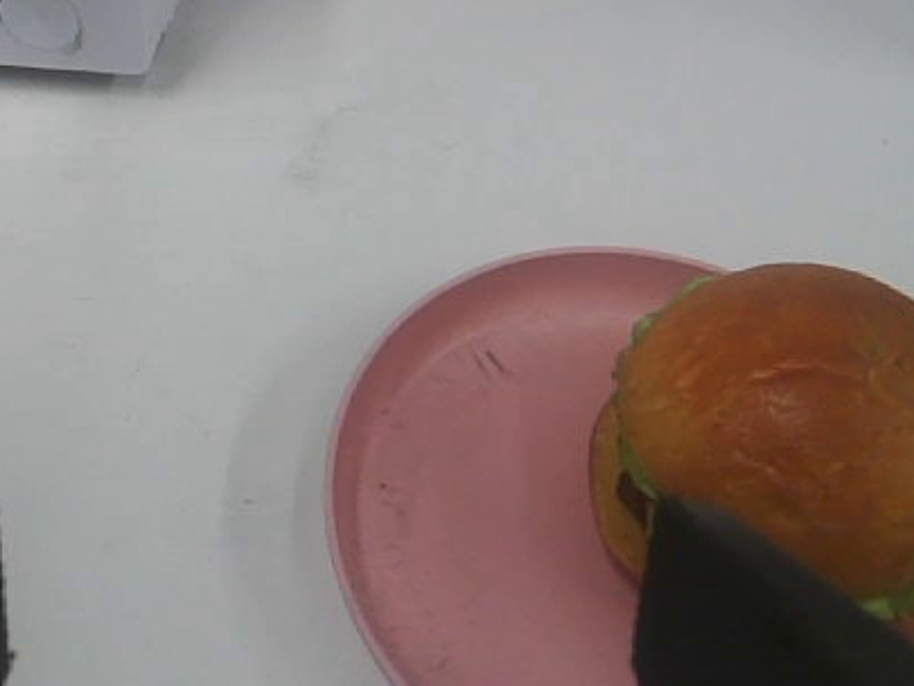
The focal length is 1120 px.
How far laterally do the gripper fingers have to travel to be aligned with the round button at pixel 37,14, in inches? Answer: Best guess: 4.6 inches left.
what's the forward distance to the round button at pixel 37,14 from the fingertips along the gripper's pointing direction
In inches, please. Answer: 16.4 inches in the pointing direction.
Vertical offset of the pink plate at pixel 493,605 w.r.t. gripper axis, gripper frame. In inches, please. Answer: Go 6.2 inches down.
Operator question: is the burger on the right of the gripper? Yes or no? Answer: yes
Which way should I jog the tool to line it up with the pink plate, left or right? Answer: Right for the pink plate.
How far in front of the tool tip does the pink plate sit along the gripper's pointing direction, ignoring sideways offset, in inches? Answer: About 8.2 inches, forward only.
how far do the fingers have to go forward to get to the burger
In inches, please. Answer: That'd be 5.5 inches.
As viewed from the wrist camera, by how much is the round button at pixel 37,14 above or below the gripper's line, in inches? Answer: Should be 0.3 inches up.
